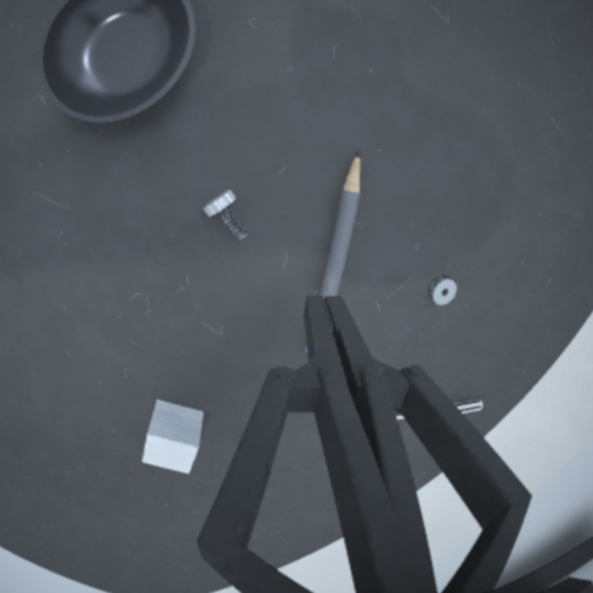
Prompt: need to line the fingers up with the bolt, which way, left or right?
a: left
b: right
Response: a

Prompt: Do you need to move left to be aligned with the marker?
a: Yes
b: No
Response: b

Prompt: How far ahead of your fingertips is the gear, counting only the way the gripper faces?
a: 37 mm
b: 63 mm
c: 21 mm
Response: b

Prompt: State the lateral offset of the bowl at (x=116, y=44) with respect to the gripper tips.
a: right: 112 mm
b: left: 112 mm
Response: b

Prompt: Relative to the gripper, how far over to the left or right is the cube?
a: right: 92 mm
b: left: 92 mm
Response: b

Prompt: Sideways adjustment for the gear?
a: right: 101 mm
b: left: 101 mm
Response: a

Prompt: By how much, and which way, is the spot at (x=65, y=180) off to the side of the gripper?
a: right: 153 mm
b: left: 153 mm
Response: b

